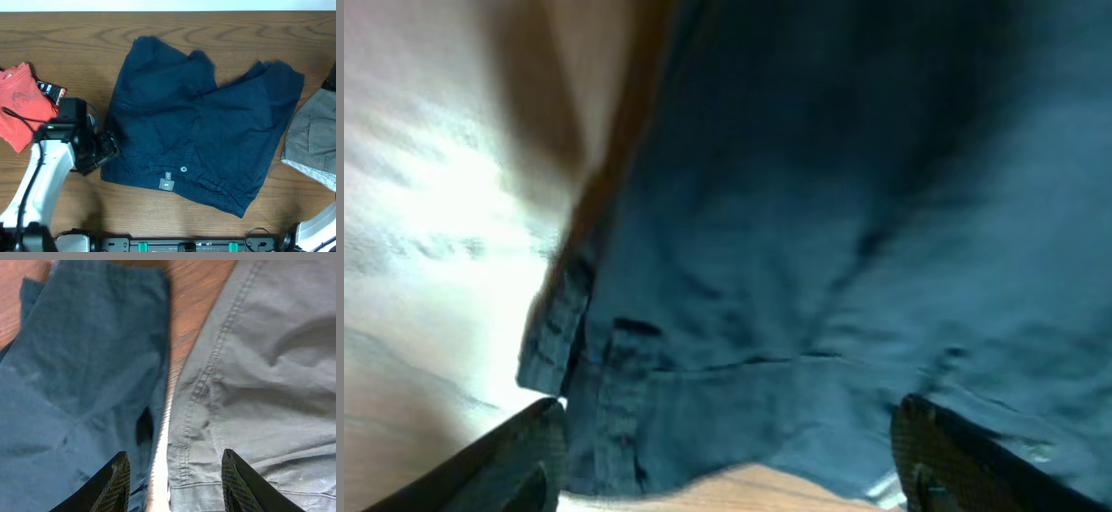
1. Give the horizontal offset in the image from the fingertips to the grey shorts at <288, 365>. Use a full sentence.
Compared with the fingertips, the grey shorts at <288, 365> sit off to the side by 11.7 cm right.
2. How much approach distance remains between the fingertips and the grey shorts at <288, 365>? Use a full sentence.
Only counting the approach direction, the grey shorts at <288, 365> are forward of the fingertip plane by 14.9 cm.
